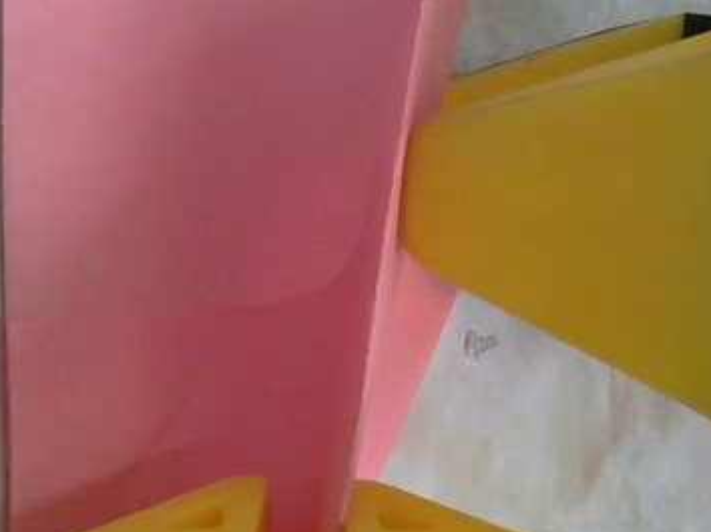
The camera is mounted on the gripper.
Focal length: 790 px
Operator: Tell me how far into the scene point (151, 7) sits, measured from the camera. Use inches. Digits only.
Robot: 4.0
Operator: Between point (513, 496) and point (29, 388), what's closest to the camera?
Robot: point (29, 388)
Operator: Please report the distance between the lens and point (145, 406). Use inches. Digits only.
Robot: 3.8
